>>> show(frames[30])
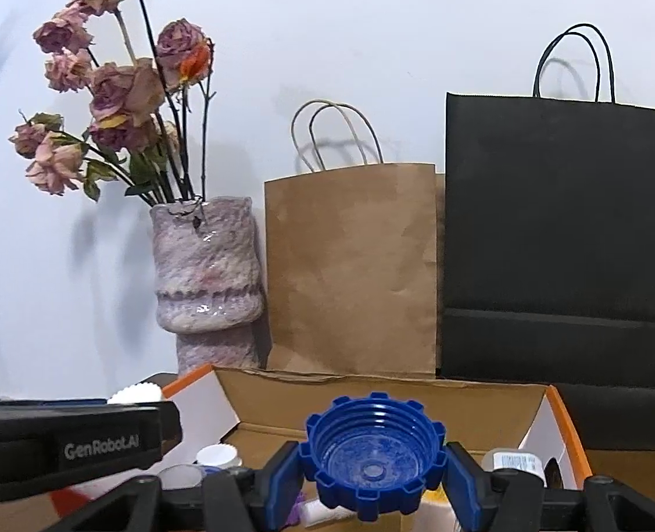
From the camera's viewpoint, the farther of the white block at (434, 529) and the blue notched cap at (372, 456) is the white block.
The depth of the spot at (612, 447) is 312 mm.
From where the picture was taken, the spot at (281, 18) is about 518 mm away.
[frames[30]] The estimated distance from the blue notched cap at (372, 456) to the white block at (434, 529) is 116 mm.
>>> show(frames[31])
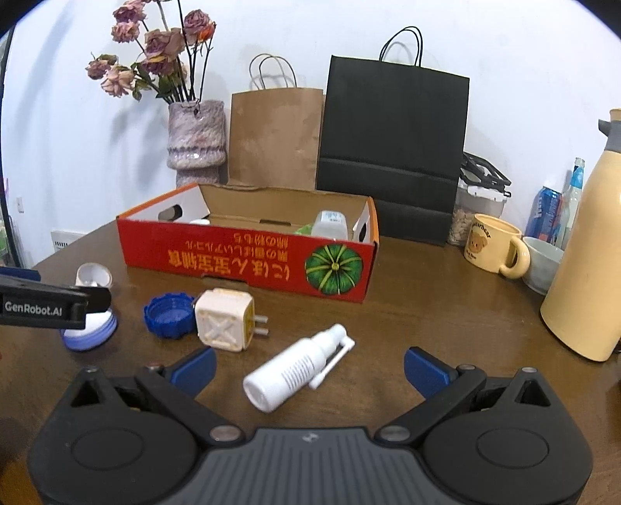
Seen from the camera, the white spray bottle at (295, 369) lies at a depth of 189 mm.
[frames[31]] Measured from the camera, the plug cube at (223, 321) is 217 mm away.
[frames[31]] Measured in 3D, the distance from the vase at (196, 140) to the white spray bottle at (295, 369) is 506 mm.
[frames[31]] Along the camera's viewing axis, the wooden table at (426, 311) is 305 mm out.
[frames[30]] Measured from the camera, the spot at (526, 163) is 341 mm away.
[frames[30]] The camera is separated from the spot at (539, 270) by 341 mm.
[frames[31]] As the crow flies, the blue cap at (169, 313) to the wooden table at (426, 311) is 271 mm.
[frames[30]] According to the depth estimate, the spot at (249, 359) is 508 mm from the camera.
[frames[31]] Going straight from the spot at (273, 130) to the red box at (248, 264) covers 347 mm.
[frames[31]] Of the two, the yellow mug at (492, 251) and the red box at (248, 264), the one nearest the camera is the red box.
